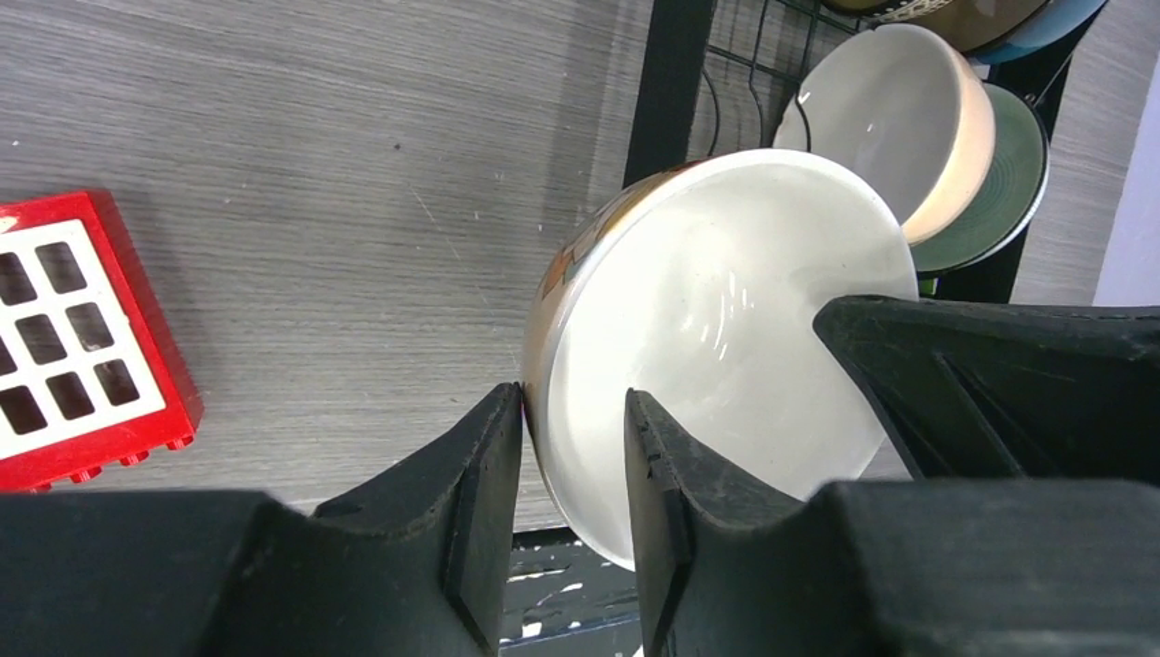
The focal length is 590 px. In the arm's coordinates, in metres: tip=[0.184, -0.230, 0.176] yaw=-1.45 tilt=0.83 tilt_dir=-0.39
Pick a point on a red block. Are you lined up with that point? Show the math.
Red block: pixel (69, 342)
Going straight down, the gripper lands at: (563, 399)
Offset right in the picture ~ -0.128 m
Offset up in the picture ~ 0.005 m
Picture right, in the arm's axes = (cos(yaw), sin(yaw)) = (cos(-1.45), sin(-1.45)) = (0.121, -0.993)
Picture up, in the arm's axes = (-sin(yaw), cos(yaw)) = (0.993, 0.121)
Move = offset right * picture right + offset up * picture up = -0.128 * (0.121, -0.993) + 0.005 * (0.993, 0.121) = (-0.011, 0.128) m
Goal = tip + move = (0.184, -0.230) + (-0.011, 0.128) = (0.173, -0.102) m
Distance to move = sqrt((-0.011)**2 + 0.128**2) = 0.128 m
Lined up (within 0.02 m)? 0.128 >= 0.02, so no
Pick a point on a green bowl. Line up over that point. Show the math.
Green bowl: pixel (1019, 178)
Going straight down, the gripper lands at: (563, 399)
Offset right in the picture ~ 0.288 m
Offset up in the picture ~ 0.071 m
Picture right, in the arm's axes = (cos(yaw), sin(yaw)) = (cos(-1.45), sin(-1.45)) = (0.121, -0.993)
Picture up, in the arm's axes = (-sin(yaw), cos(yaw)) = (0.993, 0.121)
Move = offset right * picture right + offset up * picture up = 0.288 * (0.121, -0.993) + 0.071 * (0.993, 0.121) = (0.105, -0.277) m
Goal = tip + move = (0.184, -0.230) + (0.105, -0.277) = (0.289, -0.507) m
Distance to move = sqrt(0.105**2 + (-0.277)**2) = 0.296 m
Lined up before moving (within 0.02 m)? 0.296 >= 0.02, so no
